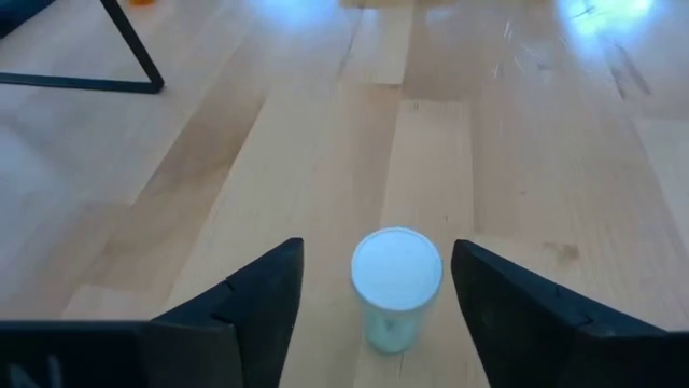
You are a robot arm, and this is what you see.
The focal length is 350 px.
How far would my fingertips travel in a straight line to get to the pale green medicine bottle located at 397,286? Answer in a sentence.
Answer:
The distance from the fingertips to the pale green medicine bottle located at 397,286 is 0.015m.
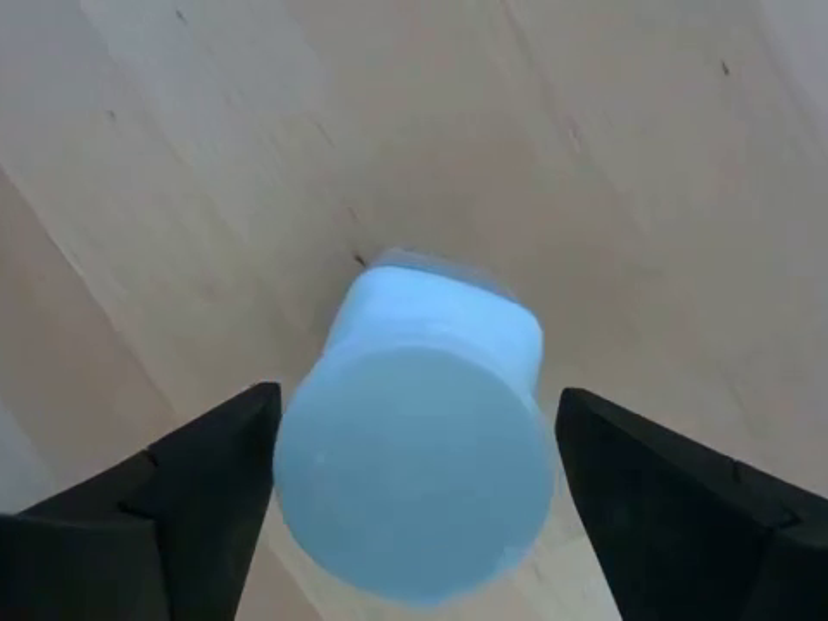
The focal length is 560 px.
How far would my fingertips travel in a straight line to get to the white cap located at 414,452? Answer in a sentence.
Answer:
The distance from the fingertips to the white cap located at 414,452 is 0.035m.
